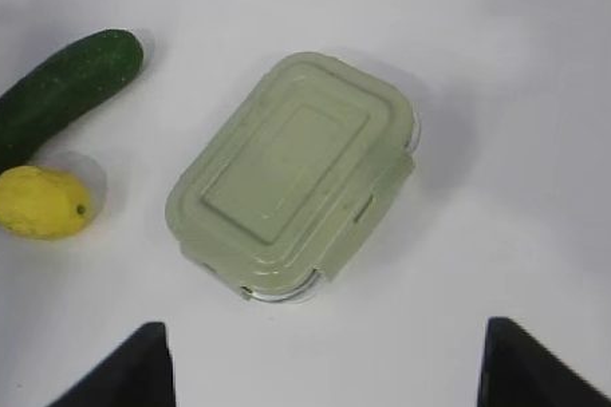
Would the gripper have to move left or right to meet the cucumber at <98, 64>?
Left
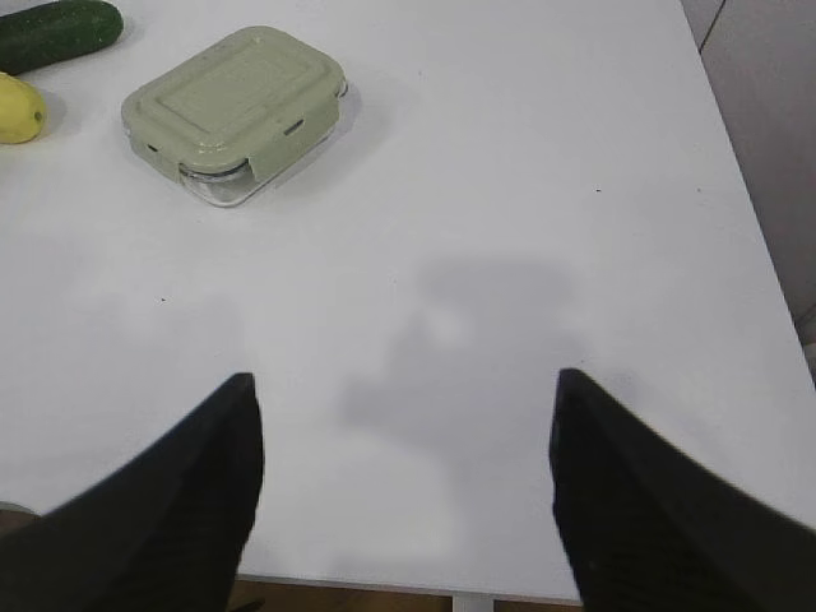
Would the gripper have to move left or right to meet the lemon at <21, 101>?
Left
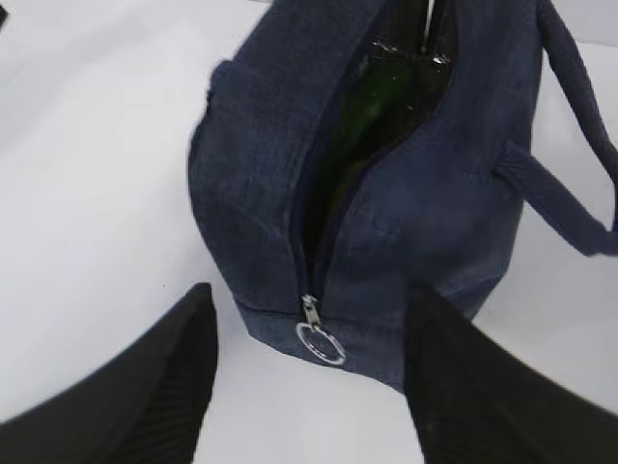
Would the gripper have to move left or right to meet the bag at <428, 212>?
Right
